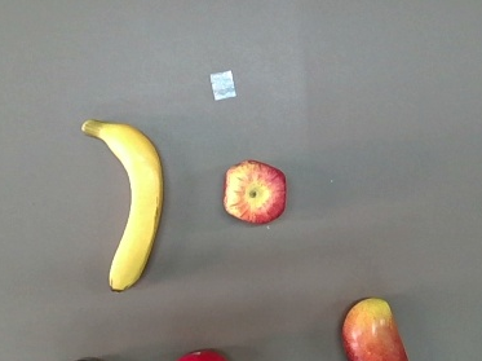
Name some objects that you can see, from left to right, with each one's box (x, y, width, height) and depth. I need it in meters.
yellow banana: [81, 120, 82, 171], 0.533 m
white square sticker: [211, 71, 25, 30], 0.560 m
red apple: [224, 160, 63, 64], 0.510 m

